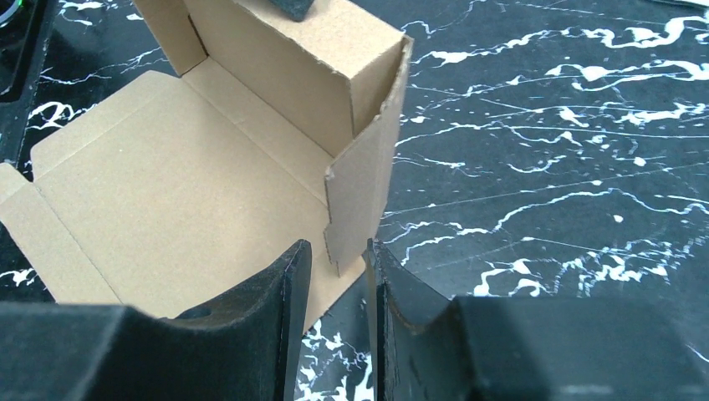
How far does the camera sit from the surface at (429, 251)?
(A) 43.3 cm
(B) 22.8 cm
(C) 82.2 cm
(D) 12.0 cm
(B)

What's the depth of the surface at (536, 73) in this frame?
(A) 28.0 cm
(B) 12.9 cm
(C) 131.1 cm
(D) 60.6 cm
(A)

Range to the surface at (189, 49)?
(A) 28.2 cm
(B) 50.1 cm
(A)

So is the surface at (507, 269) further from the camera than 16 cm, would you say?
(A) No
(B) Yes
(B)

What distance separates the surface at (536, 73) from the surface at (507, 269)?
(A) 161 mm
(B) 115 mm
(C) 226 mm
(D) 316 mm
(A)

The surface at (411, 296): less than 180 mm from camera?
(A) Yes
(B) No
(A)

